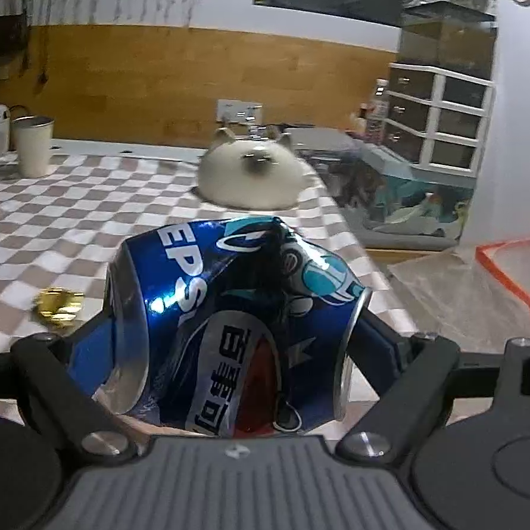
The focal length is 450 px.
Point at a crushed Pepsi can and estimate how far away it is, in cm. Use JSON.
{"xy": [235, 317], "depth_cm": 12.5}
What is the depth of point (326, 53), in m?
1.64
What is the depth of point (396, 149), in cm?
132.4
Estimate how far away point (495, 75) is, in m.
1.12
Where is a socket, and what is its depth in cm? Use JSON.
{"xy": [228, 108], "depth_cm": 168.7}
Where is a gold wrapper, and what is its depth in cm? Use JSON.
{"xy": [56, 304], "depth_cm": 37.4}
